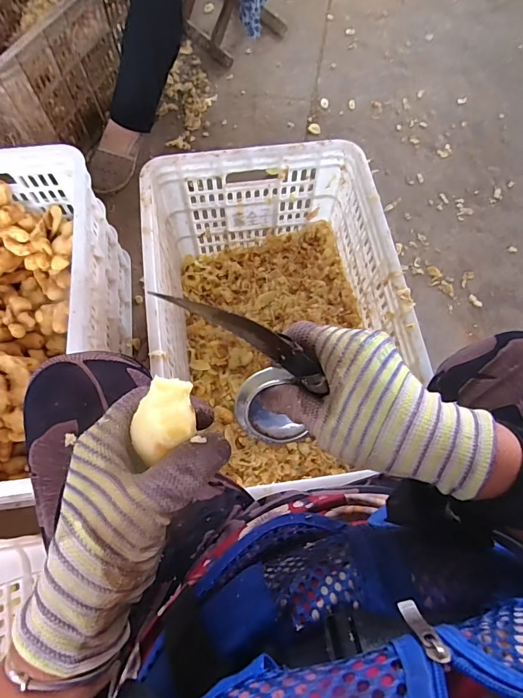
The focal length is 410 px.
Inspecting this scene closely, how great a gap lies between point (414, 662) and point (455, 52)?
4.571ft

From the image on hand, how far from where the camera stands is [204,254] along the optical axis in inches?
33.95

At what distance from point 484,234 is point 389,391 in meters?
0.870

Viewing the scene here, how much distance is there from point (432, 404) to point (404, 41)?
125.3cm

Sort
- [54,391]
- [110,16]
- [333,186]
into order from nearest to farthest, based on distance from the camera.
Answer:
[54,391], [333,186], [110,16]

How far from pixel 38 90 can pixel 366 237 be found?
0.724 meters

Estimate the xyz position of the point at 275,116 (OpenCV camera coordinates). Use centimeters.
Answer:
(3.6, -59.0, 103.6)

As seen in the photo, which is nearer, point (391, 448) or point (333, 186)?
point (391, 448)

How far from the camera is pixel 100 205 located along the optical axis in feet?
2.345

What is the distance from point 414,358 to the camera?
1.790 feet

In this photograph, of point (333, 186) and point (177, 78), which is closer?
point (333, 186)

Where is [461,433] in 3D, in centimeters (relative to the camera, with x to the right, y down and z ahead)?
(11.3, 4.8, 23.1)

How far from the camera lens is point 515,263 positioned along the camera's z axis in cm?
90.8

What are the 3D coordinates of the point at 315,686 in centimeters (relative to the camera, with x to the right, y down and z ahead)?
(2.2, 14.0, 17.0)

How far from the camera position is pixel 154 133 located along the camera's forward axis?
1015mm

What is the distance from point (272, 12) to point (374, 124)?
480 mm

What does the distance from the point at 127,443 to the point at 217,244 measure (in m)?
0.671

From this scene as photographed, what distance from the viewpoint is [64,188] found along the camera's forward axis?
0.708m

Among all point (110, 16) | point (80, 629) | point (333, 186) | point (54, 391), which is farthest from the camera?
point (110, 16)

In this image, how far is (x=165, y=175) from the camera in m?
0.657

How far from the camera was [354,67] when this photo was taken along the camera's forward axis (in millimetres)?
1078

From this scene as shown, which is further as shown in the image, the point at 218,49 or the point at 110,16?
the point at 218,49

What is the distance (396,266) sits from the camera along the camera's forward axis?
577mm
